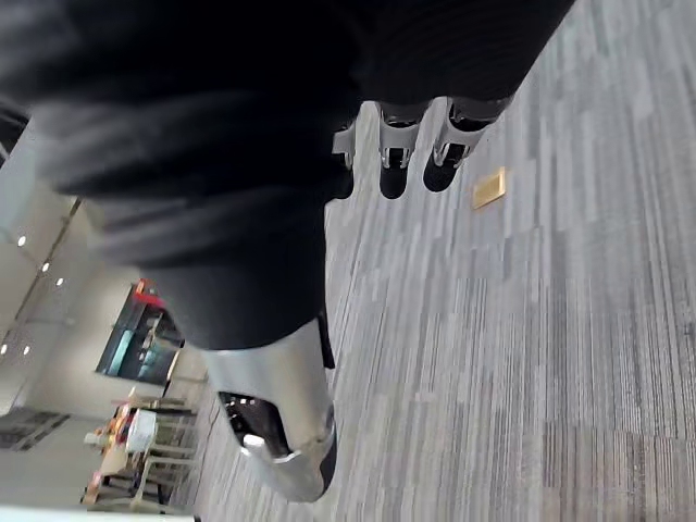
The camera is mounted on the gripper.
**Give a pixel on the small brass floor plate, and its distance along the optical axis in millimeters.**
(488, 186), 999 millimeters

